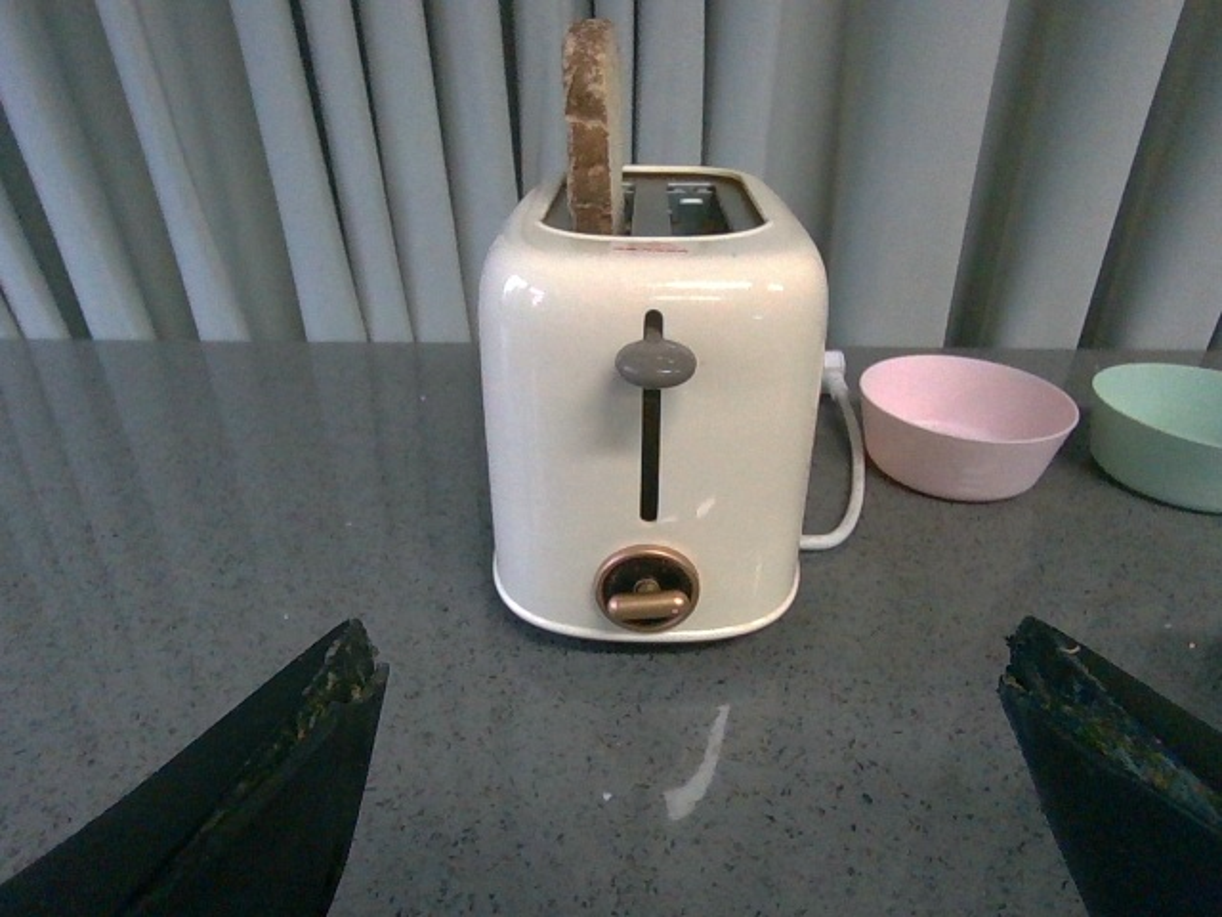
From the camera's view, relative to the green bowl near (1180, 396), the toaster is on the left.
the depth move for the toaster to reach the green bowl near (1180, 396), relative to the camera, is farther
